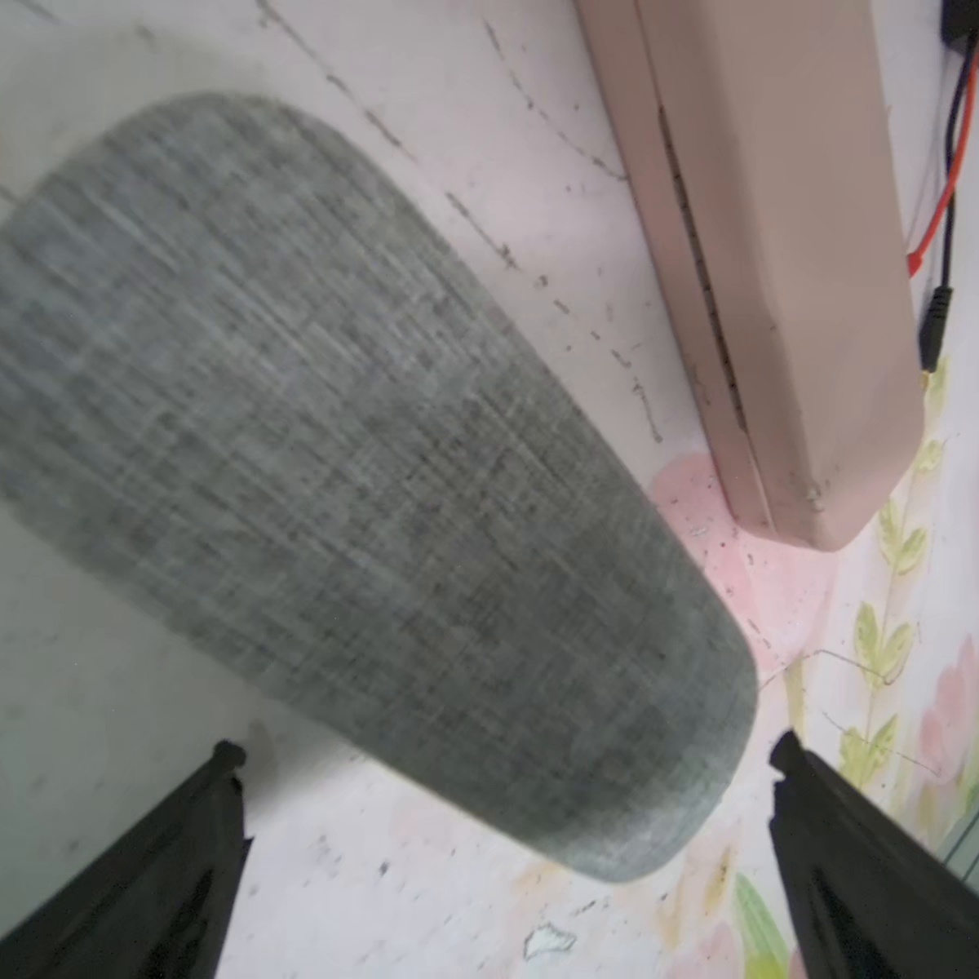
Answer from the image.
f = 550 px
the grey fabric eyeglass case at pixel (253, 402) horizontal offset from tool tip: left by 3.1cm
